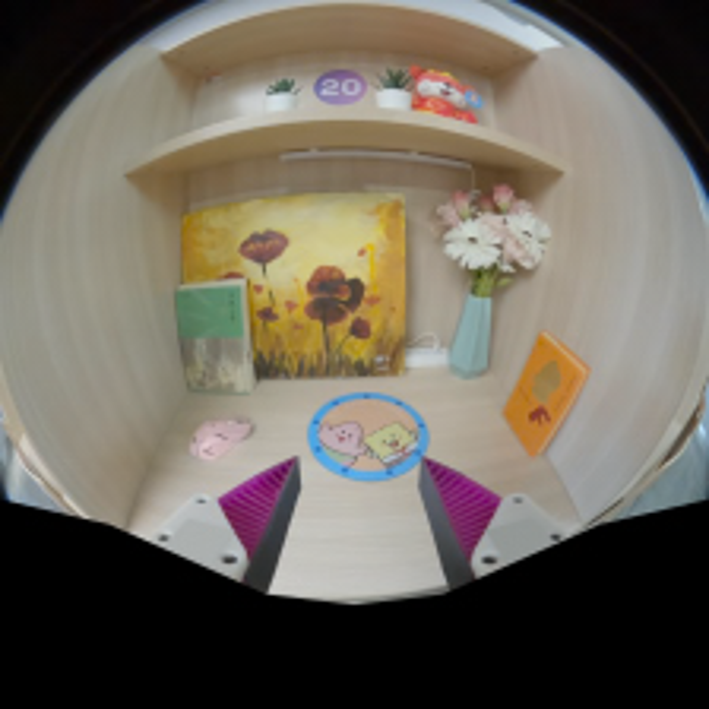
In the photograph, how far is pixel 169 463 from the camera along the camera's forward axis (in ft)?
1.280

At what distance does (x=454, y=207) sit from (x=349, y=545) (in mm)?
596

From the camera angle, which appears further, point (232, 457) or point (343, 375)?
point (343, 375)

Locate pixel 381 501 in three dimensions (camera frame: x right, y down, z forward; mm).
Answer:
(39, 218, 365)

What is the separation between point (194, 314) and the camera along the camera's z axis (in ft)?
1.698

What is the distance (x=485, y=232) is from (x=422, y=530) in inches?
19.63

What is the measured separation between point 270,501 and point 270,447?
0.380 metres

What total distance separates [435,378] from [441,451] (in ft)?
0.718

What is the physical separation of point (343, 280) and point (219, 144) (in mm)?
367

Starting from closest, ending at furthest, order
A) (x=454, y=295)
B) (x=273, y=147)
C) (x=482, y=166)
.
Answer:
(x=273, y=147), (x=482, y=166), (x=454, y=295)

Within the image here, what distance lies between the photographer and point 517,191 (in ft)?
1.423

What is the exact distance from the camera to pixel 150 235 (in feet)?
1.251

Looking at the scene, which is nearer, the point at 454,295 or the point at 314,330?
the point at 314,330

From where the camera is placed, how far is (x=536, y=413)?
0.405m

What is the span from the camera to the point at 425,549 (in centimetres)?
29.1

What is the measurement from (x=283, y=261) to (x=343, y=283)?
13.3 centimetres

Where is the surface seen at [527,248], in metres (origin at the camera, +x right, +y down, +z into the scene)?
(0.306, -0.187, 0.397)

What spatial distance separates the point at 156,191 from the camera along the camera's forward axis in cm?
35.9

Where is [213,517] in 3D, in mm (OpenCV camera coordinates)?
(-53, 62, 80)

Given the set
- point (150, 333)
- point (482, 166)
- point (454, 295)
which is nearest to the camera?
point (150, 333)

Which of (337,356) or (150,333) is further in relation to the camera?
(337,356)

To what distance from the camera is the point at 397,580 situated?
9.96 inches

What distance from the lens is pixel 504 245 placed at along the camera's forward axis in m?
0.425
